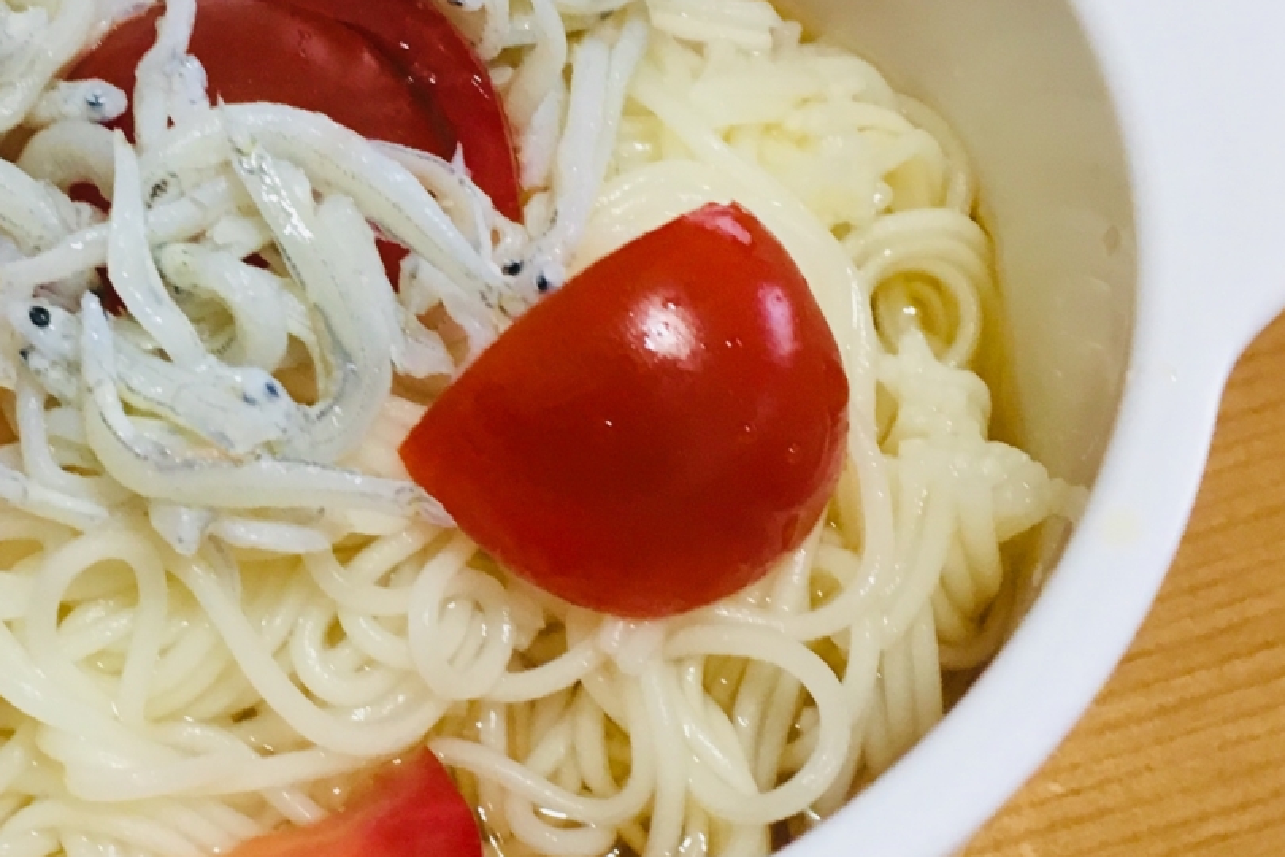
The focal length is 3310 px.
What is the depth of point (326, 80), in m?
0.254
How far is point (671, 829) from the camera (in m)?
0.249
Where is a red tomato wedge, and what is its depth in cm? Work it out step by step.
Pixel: (340, 62)
Endpoints: (115, 24), (505, 113)
Size in the image = √((505 − 115)² + (113 − 24)²) = 400 px
Physical size ≈ 3.1 cm
Depth = focal length × physical size ÷ size in the image = 3310 × 3.1 ÷ 400 = 25.7 cm
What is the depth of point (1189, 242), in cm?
23.2
